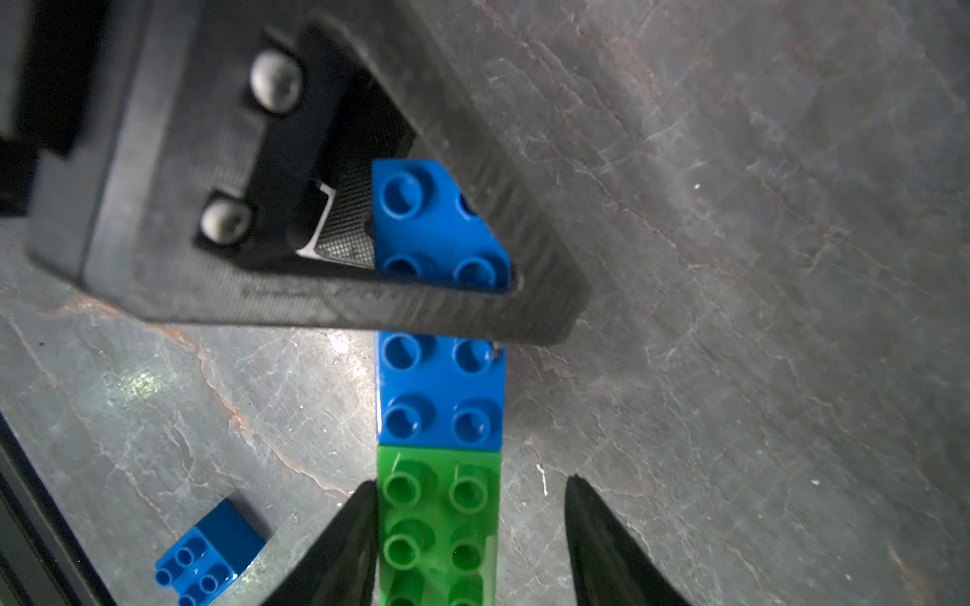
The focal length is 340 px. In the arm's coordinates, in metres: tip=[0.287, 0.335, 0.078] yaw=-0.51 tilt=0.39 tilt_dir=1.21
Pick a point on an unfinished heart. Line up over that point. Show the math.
Unfinished heart: at (440, 390)
Where the gripper would land: (478, 496)
Gap right in the image: about -0.009 m
Gap up in the image: about 0.032 m
Image right, in the arm's axes = (cos(yaw), sin(yaw)) = (cos(-0.51), sin(-0.51)) = (0.873, -0.488)
Image up, in the arm's axes = (-sin(yaw), cos(yaw)) = (0.488, 0.873)
Move = gap right * image right + gap up * image up = -0.009 * (0.873, -0.488) + 0.032 * (0.488, 0.873) = (0.008, 0.032) m
Goal = tip + move = (0.287, 0.335) + (0.008, 0.032) = (0.295, 0.367) m
Length of the move = sqrt(0.008^2 + 0.032^2) = 0.033 m
Lined up before moving (within 0.02 m)? 0.033 >= 0.02, so no
